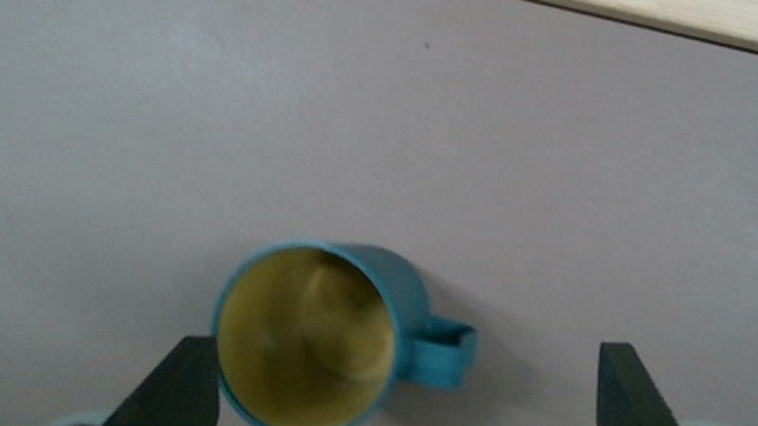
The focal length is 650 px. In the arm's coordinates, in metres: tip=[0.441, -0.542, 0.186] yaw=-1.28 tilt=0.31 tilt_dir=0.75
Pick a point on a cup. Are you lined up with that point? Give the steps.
Cup: at (320, 325)
Where the gripper would land: (482, 310)
Error right in the picture: about -0.091 m
Error up in the picture: about -0.007 m
Picture right, in the arm's axes = (cos(yaw), sin(yaw)) = (cos(-1.28), sin(-1.28)) = (0.287, -0.958)
Picture up, in the arm's axes = (-sin(yaw), cos(yaw)) = (0.958, 0.287)
Move = error right * picture right + error up * picture up = -0.091 * (0.287, -0.958) + (-0.007) * (0.958, 0.287) = (-0.033, 0.085) m
Goal = tip + move = (0.441, -0.542) + (-0.033, 0.085) = (0.408, -0.457) m
Distance to move = sqrt((-0.033)^2 + 0.085^2) = 0.091 m
Lined up (within 0.02 m)? 0.091 >= 0.02, so no
